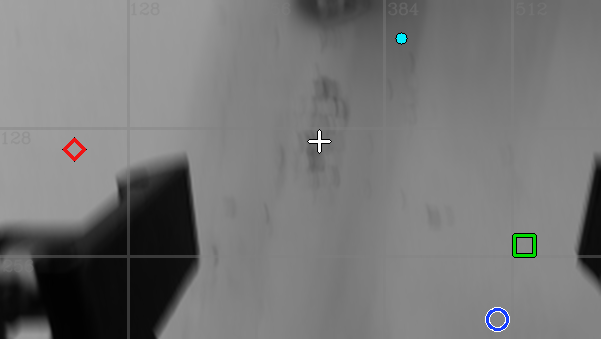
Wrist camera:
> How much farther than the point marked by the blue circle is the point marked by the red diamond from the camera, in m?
approx. 0.054 m
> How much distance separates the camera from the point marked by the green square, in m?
approx. 0.253 m
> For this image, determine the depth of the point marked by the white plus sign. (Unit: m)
approx. 0.279 m
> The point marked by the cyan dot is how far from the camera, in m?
approx. 0.275 m
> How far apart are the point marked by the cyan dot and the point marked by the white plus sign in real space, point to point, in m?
approx. 0.081 m
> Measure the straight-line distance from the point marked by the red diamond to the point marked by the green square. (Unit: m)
approx. 0.287 m
